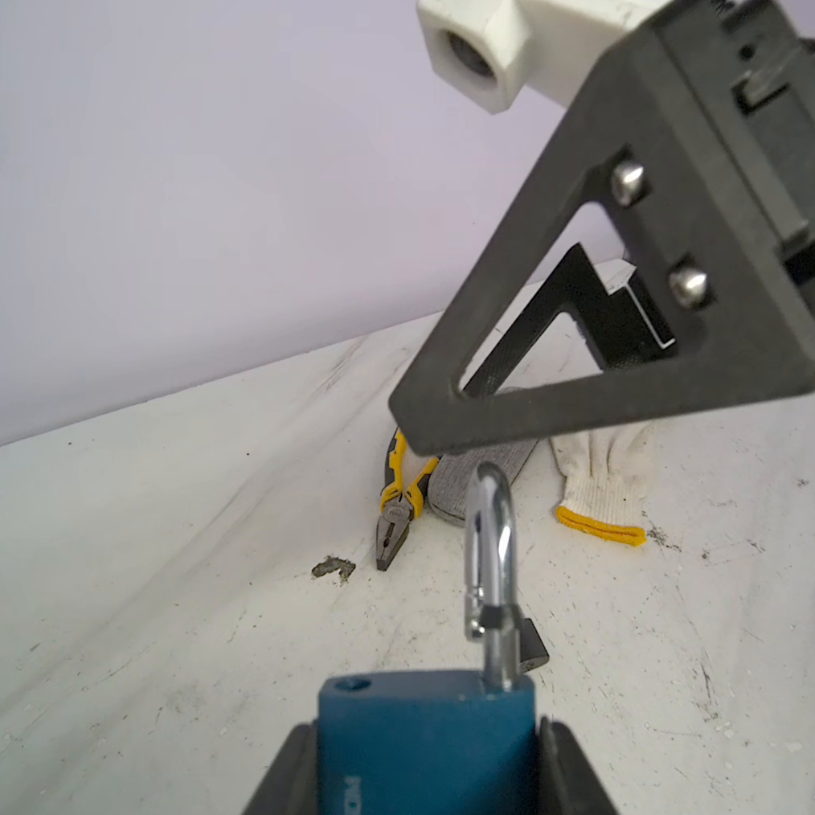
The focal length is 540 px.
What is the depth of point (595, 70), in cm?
9.6
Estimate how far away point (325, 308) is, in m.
0.62
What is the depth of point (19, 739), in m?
0.31
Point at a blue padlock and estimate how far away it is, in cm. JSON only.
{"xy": [427, 740], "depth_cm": 8.7}
